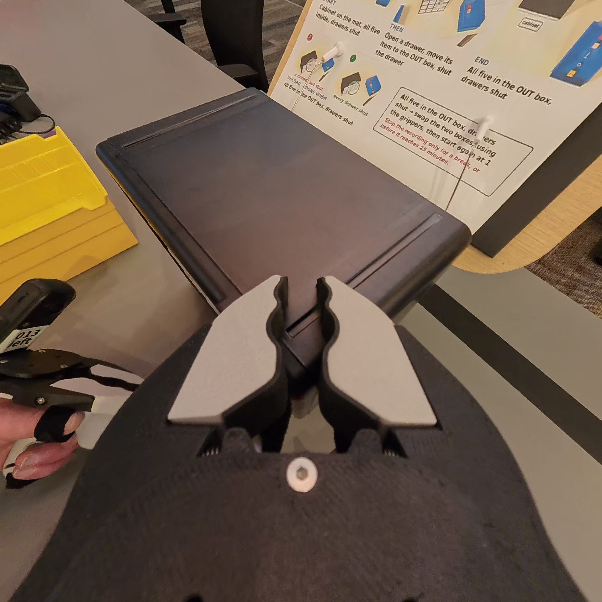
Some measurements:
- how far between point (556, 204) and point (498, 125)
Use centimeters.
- 7.7 centimeters
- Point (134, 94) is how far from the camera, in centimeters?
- 67.5 centimeters
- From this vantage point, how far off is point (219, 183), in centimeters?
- 18.4 centimeters
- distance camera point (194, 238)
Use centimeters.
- 16.1 centimeters
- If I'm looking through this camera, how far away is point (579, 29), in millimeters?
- 172 millimeters
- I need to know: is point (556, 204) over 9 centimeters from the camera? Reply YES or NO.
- YES
